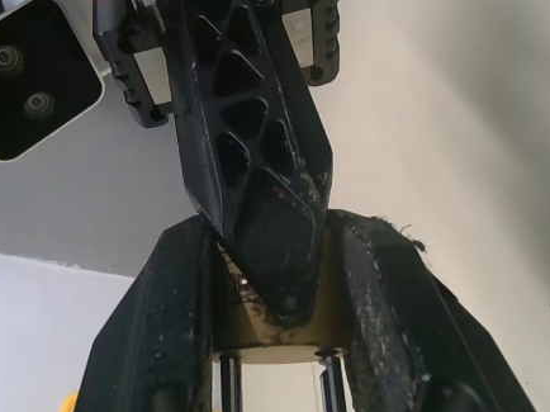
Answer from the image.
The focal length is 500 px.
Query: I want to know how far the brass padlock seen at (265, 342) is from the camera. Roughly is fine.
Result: 81 millimeters
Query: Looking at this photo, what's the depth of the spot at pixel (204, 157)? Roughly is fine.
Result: 88 millimeters
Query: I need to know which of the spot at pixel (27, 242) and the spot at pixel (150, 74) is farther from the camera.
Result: the spot at pixel (27, 242)
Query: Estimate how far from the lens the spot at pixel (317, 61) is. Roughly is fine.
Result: 148 millimeters
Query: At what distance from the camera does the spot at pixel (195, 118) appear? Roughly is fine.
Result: 94 millimeters
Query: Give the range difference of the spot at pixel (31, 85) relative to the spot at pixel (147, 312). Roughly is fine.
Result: 71 millimeters
